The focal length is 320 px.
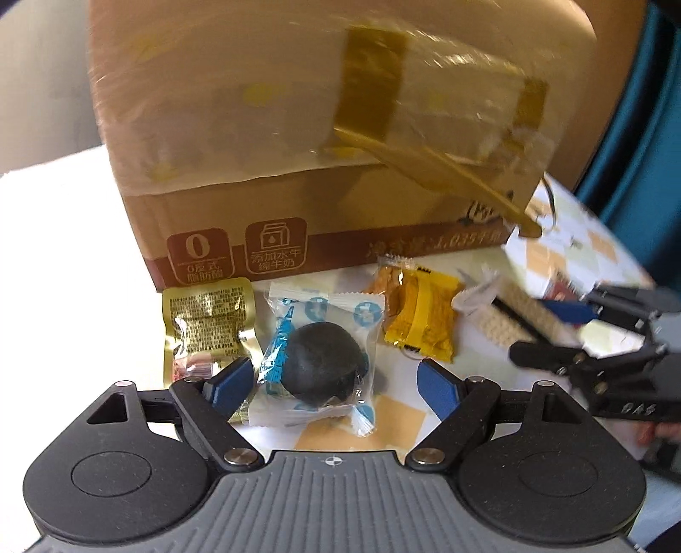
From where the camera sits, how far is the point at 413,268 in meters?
0.22

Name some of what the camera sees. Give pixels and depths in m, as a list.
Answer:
- black ball snack (319, 366): 0.140 m
- gold pouch (209, 323): 0.175 m
- yellow packet (422, 323): 0.187 m
- cardboard box (298, 128): 0.130 m

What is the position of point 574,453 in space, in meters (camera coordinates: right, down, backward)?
(0.050, 0.036, -0.047)

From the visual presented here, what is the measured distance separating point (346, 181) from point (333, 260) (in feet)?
0.20

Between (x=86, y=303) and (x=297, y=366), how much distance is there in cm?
16.2

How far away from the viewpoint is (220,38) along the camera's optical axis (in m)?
0.09

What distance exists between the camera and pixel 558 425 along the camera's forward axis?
59 millimetres

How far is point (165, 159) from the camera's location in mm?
119

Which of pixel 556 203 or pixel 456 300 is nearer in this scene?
pixel 456 300

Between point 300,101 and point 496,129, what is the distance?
119mm

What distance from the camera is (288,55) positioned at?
0.337 feet

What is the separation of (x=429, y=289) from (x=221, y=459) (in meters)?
0.17

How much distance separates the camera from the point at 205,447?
2.38 inches

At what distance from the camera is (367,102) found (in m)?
0.13

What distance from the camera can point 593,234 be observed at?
338 millimetres

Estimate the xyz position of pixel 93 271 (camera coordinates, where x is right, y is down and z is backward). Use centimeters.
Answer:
(-18.6, -0.9, -19.0)

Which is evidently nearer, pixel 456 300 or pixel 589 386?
pixel 589 386
